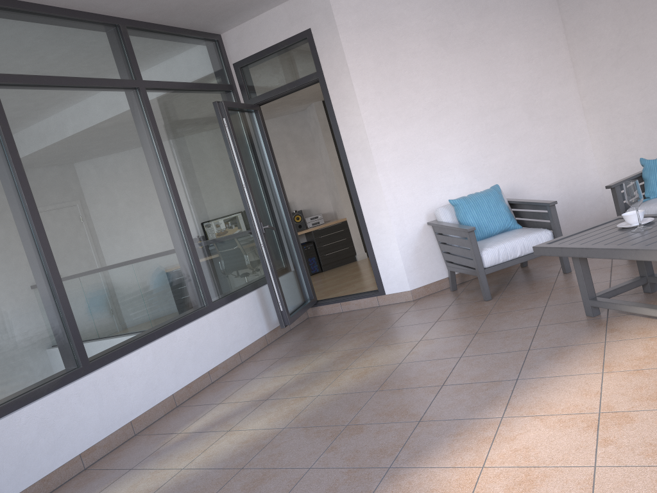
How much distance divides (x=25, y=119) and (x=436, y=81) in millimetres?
3398

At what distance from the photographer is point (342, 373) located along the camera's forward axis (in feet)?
12.3

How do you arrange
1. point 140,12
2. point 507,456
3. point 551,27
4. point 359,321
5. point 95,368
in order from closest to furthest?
1. point 507,456
2. point 95,368
3. point 140,12
4. point 359,321
5. point 551,27

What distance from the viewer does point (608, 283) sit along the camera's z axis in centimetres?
403

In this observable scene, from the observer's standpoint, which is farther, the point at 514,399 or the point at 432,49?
the point at 432,49

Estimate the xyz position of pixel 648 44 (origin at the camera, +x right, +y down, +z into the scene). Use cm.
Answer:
(268, -169, 478)

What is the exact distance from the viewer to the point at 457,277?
5303 millimetres

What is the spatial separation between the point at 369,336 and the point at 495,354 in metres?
1.30

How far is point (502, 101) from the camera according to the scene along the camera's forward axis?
5.41m

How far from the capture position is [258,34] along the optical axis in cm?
531

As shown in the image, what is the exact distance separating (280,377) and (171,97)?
247 centimetres

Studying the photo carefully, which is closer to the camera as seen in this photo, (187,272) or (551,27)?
(187,272)

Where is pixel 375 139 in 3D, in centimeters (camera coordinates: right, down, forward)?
(41, -95, 506)

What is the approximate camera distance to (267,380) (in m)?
4.06

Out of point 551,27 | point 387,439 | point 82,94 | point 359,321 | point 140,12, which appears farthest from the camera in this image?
point 551,27

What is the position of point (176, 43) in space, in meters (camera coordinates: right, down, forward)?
(-1.32, -1.76, 4.95)

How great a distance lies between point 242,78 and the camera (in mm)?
5487

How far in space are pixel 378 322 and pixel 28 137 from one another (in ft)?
9.56

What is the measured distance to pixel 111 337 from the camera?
3.78m

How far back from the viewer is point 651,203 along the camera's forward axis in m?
4.30

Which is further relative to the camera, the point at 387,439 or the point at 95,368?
the point at 95,368

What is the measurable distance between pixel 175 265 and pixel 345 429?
2.13 m

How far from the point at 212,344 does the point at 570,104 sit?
4.11m
